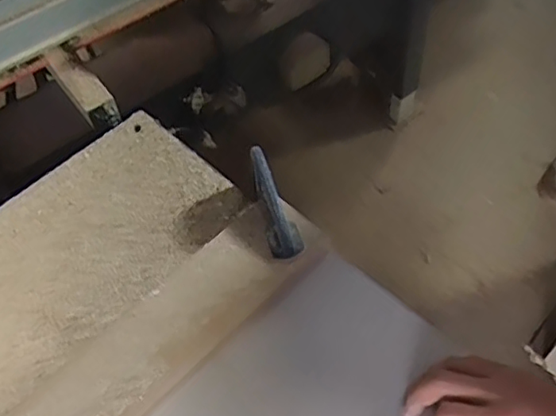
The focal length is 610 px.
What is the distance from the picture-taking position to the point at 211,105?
4.317ft

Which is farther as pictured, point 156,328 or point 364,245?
point 364,245

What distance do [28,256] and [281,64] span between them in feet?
2.959

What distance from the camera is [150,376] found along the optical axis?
1.849 feet

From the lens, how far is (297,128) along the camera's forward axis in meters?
1.978

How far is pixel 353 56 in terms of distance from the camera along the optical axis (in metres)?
1.824

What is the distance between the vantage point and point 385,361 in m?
0.569

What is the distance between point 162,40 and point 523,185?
109.6cm

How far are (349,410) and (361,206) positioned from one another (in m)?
1.197

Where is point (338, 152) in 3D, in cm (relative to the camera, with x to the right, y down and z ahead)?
(18.2, -16.6, 182.3)

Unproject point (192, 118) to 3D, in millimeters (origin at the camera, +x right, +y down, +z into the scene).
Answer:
(-180, -189, 1281)

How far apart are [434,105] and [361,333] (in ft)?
4.710

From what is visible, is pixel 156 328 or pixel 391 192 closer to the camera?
pixel 156 328

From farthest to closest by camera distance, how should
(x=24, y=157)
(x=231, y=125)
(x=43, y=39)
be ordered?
(x=231, y=125)
(x=24, y=157)
(x=43, y=39)

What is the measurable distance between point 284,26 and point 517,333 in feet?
3.009

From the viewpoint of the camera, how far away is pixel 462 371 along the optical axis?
516 mm

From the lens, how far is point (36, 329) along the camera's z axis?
62.4 cm

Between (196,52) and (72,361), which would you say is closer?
(72,361)

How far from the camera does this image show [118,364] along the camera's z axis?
22.42 inches

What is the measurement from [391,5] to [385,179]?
495 millimetres

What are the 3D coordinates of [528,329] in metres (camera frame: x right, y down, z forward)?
(0.605, 0.294, 1.471)

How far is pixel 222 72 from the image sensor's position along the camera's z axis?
1.287 metres

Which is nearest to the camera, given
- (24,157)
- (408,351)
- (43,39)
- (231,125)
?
(408,351)
